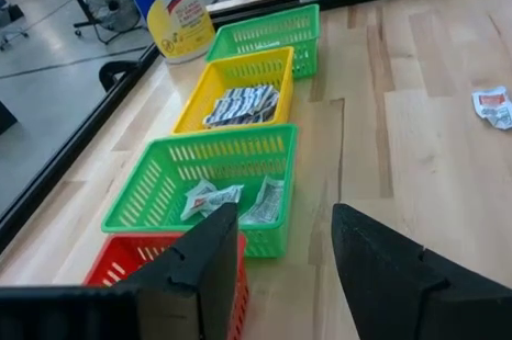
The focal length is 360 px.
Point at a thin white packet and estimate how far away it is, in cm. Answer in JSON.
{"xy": [493, 104], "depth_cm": 33.9}
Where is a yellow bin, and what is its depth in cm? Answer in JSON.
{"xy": [262, 68], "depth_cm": 45.4}
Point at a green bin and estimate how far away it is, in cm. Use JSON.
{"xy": [288, 27], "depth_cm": 53.6}
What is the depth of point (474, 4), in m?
0.509
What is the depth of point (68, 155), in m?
0.487
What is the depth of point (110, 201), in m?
0.404
